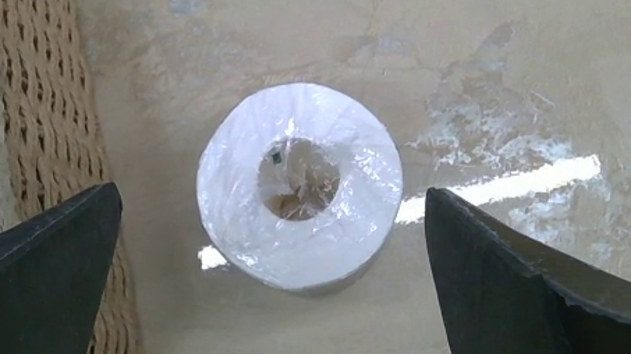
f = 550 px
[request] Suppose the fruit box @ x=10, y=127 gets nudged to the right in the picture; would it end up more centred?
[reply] yes
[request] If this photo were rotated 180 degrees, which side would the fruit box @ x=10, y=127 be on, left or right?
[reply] right
